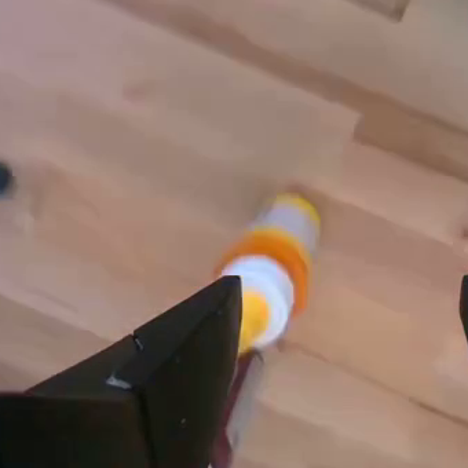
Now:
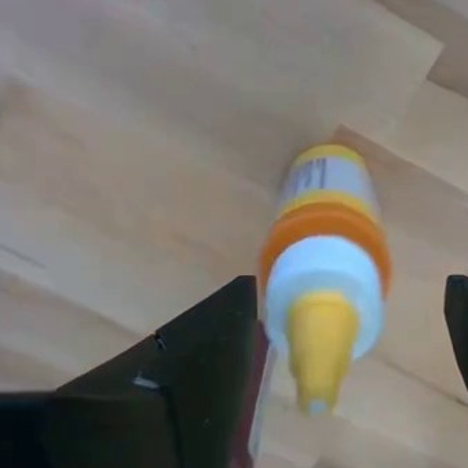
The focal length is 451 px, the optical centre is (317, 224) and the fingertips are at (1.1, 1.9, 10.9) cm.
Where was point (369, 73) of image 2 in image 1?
[307, 139]
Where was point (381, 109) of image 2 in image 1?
[319, 164]
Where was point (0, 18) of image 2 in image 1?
[44, 124]
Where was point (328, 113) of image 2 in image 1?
[279, 171]
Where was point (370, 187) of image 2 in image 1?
[309, 224]
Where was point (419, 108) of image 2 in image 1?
[348, 161]
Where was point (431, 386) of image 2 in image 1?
[392, 389]
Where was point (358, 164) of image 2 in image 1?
[302, 207]
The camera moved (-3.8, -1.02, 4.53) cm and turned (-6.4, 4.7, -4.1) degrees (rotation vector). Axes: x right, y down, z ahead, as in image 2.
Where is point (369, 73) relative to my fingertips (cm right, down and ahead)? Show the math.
Same point in image 1: (307, 139)
Lens distortion: small
Corrected for the turn = (307, 139) rotated by (6.4, -4.7, 4.1) degrees = (277, 83)
Parallax in x = 277 − 369 = -92 px
Pixels from centre = 277 − 317 = -40 px
Depth = (focal length × move right − pixels from centre × move ahead) ÷ parallax = (451 × (-3.8) − (-40) × 4.53) ÷ (-92) = (-1713.8 − (-181.2)) ÷ (-92) = -1532.6 ÷ (-92) = 16.7 cm
Right of the camera = (x − centre x) × depth ÷ focal length = (369 − 317) × 16.7 ÷ 451 = 1.9 cm
Down from the camera = (y − centre y) × depth ÷ focal length = (73 − 224) × 16.7 ÷ 451 = -5.6 cm
From the fingertips = (right, down, depth) − fingertips = (1.9, -5.6, 16.7) − (1.1, 1.9, 10.9) = (0.8, -7.5, 5.8) cm
If I closed now, would that point be between the fingertips? no
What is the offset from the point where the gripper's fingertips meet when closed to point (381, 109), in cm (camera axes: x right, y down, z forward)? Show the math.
Same point in image 1: (319, 164)
Lens distortion: small
Corrected for the turn = (319, 164) rotated by (6.4, -4.7, 4.1) degrees = (288, 110)
Parallax in x = 288 − 381 = -93 px
Pixels from centre = 288 − 317 = -29 px
Depth = (focal length × move right − pixels from centre × move ahead) ÷ parallax = (451 × (-3.8) − (-29) × 4.53) ÷ (-93) = (-1713.8 − (-131.37)) ÷ (-93) = -1582.43 ÷ (-93) = 17.0 cm
Right of the camera = (x − centre x) × depth ÷ focal length = (381 − 317) × 17.0 ÷ 451 = 2.4 cm
Down from the camera = (y − centre y) × depth ÷ focal length = (109 − 224) × 17.0 ÷ 451 = -4.3 cm
From the fingertips = (right, down, depth) − fingertips = (2.4, -4.3, 17.0) − (1.1, 1.9, 10.9) = (1.3, -6.2, 6.1) cm
If I closed now, would that point be between the fingertips? no
